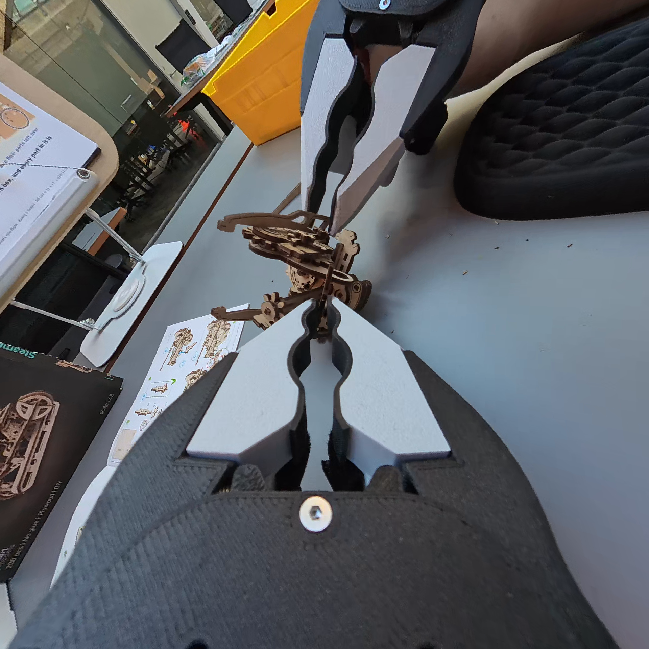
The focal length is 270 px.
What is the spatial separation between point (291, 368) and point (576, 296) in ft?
0.436

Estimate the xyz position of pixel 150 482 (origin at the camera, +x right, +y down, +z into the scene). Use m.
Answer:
(-0.038, 0.034, 0.059)

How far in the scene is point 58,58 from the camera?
3.126m

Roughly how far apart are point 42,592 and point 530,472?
37.5 centimetres

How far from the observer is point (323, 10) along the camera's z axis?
156 millimetres

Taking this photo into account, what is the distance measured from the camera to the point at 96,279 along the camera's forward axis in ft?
3.686

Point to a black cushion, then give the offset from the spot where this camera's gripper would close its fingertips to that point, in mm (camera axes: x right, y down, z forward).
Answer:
(562,122), offset (131, -96, -4)

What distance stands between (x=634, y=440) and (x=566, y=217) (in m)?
0.109

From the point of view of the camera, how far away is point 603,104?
0.465 ft

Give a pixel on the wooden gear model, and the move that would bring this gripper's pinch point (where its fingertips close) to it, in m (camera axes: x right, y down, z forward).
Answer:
[305, 253], offset (-0.009, -0.024, -0.008)

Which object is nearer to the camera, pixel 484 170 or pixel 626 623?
pixel 626 623

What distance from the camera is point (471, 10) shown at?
127 millimetres

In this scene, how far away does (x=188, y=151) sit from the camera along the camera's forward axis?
477.5 cm

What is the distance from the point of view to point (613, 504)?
3.57 inches

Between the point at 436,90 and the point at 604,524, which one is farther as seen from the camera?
the point at 436,90

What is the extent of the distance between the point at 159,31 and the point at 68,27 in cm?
99.9

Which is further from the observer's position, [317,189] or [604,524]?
[317,189]

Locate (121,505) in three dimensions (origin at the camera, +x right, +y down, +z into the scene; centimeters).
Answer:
(-4.1, 3.7, 5.5)

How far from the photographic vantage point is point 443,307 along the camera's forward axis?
155 millimetres

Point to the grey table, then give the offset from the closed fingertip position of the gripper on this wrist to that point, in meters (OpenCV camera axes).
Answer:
(526, 351), offset (0.093, 0.027, -0.029)
